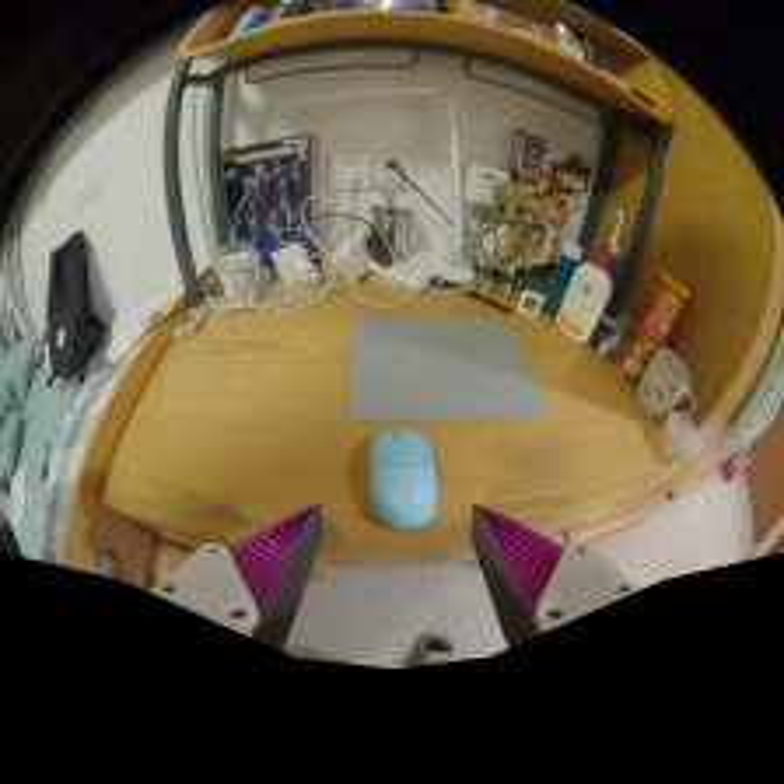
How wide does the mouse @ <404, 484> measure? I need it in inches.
~2.3 inches
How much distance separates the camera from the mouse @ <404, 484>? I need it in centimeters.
~26.6 centimeters
